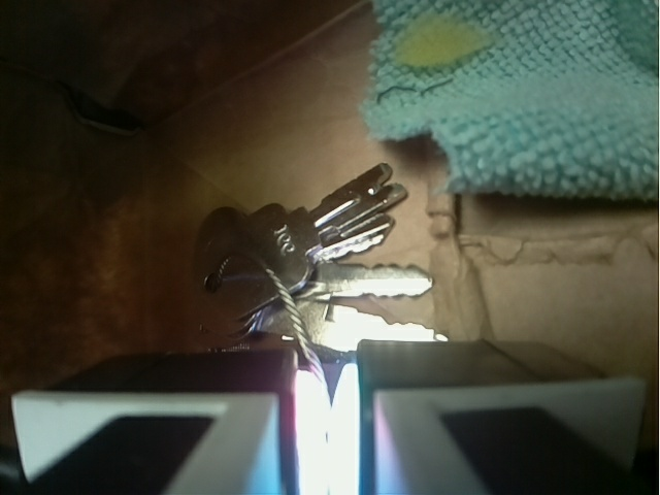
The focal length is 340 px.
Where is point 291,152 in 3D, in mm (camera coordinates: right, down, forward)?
(-5, -24, 82)

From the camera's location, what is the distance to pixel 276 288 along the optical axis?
7.8cm

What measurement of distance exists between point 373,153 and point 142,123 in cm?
7.0

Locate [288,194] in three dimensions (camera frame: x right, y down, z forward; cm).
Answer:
(-0.6, -1.4, 8.1)

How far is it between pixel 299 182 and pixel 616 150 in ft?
0.19

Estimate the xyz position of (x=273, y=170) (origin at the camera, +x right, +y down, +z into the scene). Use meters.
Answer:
(-0.010, -0.020, 0.084)

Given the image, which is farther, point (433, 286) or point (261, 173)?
point (261, 173)

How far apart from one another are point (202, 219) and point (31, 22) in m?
0.06

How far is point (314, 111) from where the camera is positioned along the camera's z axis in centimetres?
8.0

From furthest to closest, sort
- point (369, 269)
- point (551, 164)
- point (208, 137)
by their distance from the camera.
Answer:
point (208, 137) → point (369, 269) → point (551, 164)

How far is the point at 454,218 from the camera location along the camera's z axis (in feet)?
0.21

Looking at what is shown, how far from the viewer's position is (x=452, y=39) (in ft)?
0.20

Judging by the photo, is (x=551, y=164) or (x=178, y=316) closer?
(x=551, y=164)

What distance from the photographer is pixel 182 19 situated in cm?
8.4

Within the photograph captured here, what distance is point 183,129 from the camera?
99 mm

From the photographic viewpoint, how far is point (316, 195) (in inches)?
3.06

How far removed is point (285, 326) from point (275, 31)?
7.5 centimetres

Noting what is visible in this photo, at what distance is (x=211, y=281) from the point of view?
0.09m

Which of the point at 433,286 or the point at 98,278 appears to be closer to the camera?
the point at 433,286

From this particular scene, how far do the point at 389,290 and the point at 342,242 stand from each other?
0.046ft

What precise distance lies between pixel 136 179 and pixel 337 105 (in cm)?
6.0

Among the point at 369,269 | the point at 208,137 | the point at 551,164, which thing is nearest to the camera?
the point at 551,164

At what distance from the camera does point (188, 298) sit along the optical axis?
90 mm
